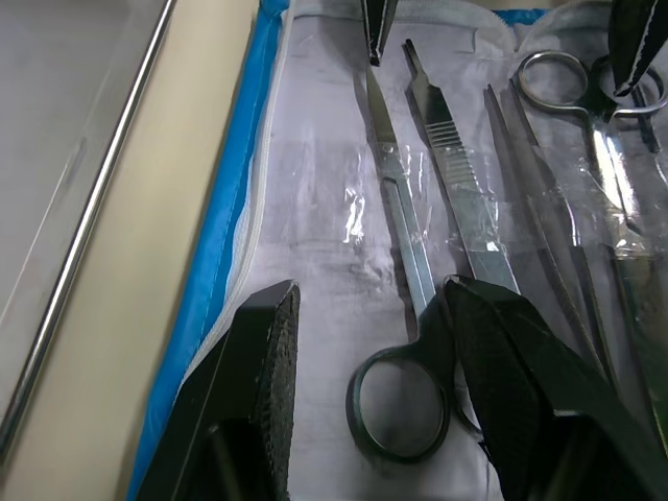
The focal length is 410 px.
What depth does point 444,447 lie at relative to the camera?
0.09 m

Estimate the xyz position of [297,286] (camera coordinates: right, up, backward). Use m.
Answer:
(-0.010, -0.009, -0.107)

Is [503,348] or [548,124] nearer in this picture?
[503,348]

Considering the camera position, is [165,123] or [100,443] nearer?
[100,443]

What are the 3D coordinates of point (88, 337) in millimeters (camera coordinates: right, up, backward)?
(-69, -24, -113)

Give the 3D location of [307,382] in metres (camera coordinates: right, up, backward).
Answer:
(-0.007, -0.032, -0.100)

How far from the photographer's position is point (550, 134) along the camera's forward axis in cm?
12.5

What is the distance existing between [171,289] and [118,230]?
29mm

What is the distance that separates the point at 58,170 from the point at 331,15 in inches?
4.40

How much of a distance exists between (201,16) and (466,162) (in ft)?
0.40

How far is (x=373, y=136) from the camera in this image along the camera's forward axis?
128mm

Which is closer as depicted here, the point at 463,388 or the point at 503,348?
the point at 503,348

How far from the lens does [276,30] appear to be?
0.15 metres

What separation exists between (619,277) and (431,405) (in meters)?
0.06

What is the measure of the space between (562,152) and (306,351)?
95 mm

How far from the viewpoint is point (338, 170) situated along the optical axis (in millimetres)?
124

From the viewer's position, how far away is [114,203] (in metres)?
0.13

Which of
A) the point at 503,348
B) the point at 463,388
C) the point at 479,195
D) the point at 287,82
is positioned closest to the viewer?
the point at 503,348

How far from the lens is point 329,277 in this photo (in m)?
0.11

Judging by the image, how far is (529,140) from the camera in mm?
125

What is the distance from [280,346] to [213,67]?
0.395 ft

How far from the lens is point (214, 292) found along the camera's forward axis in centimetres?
10.6

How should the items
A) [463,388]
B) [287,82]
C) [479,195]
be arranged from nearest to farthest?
[463,388] < [479,195] < [287,82]
